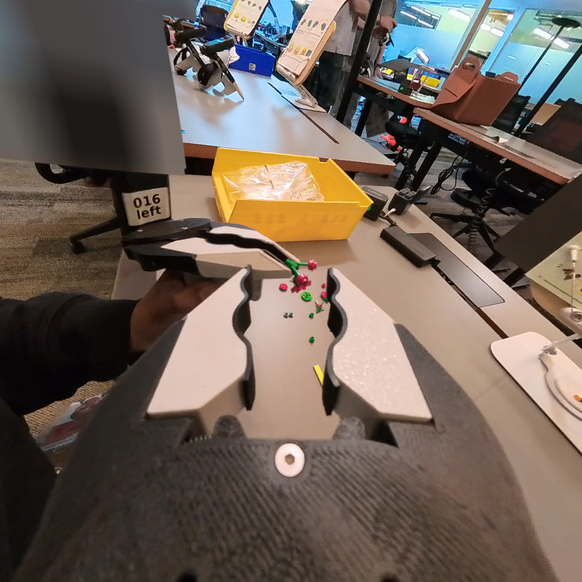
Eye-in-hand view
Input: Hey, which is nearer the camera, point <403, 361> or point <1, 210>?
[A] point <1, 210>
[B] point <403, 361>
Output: [B] point <403, 361>
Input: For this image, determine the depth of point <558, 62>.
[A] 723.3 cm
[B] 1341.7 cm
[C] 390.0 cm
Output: [C] 390.0 cm
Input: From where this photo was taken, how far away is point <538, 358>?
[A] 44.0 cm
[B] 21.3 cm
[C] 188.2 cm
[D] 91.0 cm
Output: [A] 44.0 cm
